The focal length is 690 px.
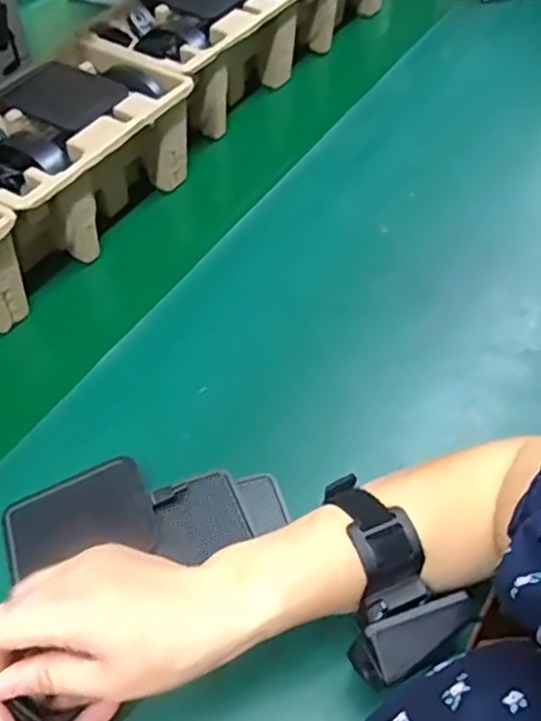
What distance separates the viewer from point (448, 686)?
270 millimetres

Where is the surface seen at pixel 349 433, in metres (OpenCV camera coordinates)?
(0.063, 0.058, 0.543)

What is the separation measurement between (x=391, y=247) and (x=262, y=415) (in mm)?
220

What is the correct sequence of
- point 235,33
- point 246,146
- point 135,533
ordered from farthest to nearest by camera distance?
point 246,146 > point 235,33 > point 135,533

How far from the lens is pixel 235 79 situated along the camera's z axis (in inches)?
30.82

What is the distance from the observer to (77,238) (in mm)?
632

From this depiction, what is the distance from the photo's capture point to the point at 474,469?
393mm

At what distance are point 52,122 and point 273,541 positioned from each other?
1.440 feet

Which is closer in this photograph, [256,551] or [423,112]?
[256,551]

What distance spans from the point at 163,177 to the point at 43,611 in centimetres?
50.0

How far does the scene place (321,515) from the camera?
377mm

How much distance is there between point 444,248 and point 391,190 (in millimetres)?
87

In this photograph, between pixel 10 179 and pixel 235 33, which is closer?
pixel 10 179

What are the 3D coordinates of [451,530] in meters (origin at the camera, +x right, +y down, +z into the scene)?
(0.100, 0.094, 0.378)

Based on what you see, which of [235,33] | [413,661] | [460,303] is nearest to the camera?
[413,661]

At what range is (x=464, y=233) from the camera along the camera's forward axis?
2.205ft

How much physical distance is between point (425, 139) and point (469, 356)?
0.28m

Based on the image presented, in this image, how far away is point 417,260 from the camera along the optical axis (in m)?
0.65

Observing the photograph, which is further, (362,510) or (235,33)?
(235,33)

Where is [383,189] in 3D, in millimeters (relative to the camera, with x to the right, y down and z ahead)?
(115, -173, 702)

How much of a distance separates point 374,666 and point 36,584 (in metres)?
0.17

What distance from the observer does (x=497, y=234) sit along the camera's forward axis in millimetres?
673

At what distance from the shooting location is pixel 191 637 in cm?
31.9
